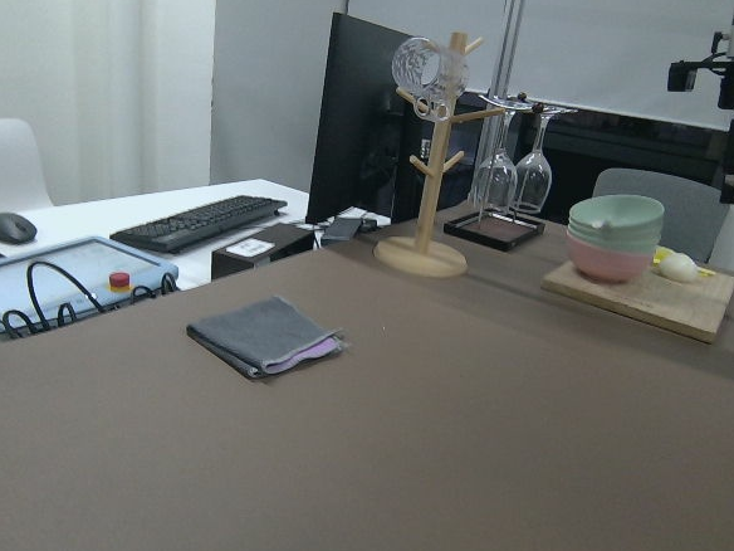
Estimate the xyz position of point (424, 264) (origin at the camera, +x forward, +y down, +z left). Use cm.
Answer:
(88.6, -1.6, -8.6)

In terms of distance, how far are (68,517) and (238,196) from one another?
3.753 feet

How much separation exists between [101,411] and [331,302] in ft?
1.06

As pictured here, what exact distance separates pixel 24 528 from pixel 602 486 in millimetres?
418

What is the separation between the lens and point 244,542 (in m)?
0.37

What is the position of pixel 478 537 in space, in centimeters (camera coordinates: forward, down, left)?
(40.1, 18.0, -7.6)

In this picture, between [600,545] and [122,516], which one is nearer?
[122,516]

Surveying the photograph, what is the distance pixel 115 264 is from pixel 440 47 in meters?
0.60

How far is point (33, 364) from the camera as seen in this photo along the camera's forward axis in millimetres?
523

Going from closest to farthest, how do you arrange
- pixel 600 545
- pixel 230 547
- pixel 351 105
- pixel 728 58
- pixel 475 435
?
1. pixel 230 547
2. pixel 600 545
3. pixel 475 435
4. pixel 728 58
5. pixel 351 105

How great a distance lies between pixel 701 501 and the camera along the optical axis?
18.47 inches

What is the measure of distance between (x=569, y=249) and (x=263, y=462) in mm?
639

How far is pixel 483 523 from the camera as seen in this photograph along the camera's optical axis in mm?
414

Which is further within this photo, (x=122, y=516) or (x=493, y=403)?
(x=493, y=403)

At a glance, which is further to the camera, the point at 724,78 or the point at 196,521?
the point at 724,78

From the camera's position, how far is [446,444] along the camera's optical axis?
0.49 meters

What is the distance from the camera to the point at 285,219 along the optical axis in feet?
4.50

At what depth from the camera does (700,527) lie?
439 millimetres

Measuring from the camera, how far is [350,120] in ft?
3.20

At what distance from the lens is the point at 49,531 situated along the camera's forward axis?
0.36 meters

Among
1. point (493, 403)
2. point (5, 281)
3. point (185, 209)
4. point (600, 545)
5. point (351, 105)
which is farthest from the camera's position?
point (185, 209)

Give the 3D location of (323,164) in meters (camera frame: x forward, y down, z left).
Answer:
(0.930, -0.177, 0.069)

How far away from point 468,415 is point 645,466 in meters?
0.15
